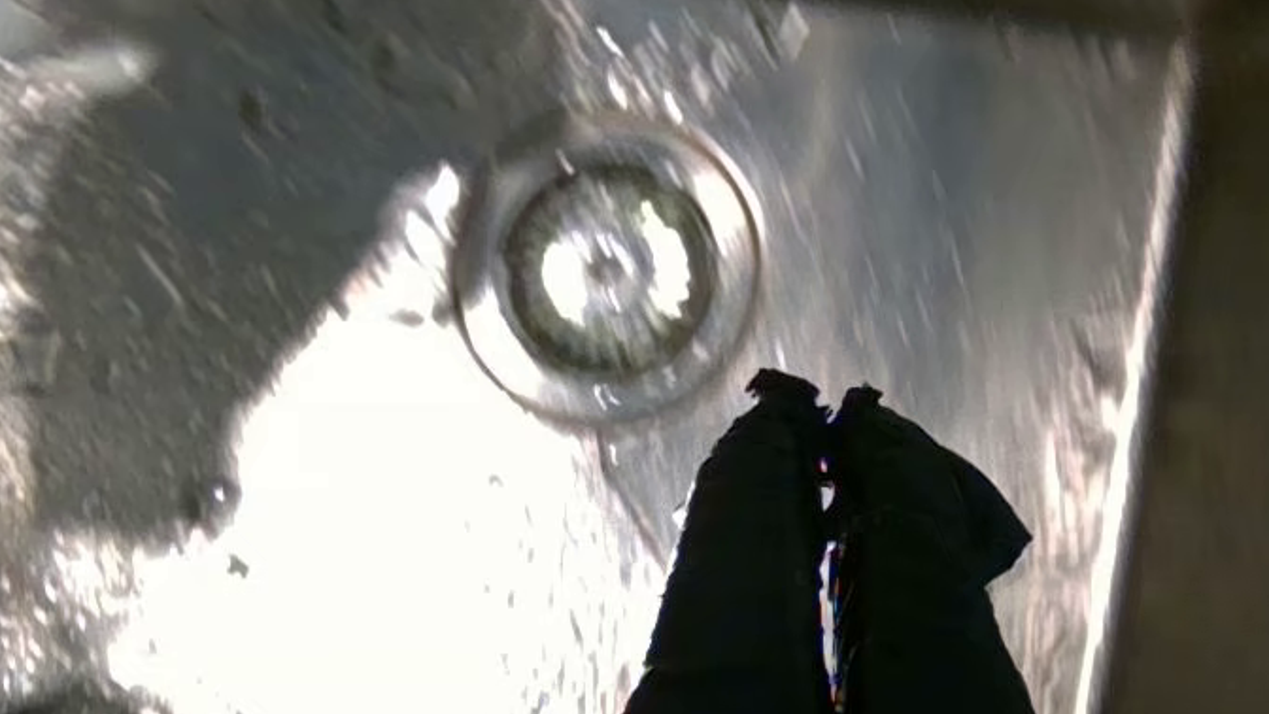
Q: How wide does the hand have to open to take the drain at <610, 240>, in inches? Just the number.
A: 4.5
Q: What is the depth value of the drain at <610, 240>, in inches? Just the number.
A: 18.5
